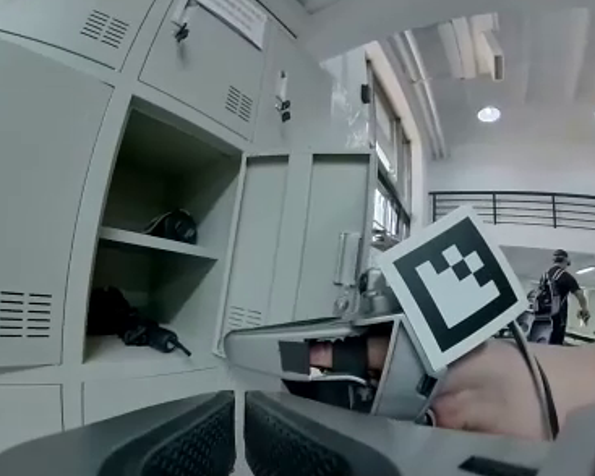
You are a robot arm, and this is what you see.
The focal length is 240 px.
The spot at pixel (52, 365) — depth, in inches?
I'd say 7.4 inches.
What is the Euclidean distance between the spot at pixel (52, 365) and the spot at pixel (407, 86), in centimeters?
About 611.1 centimeters, straight-line.
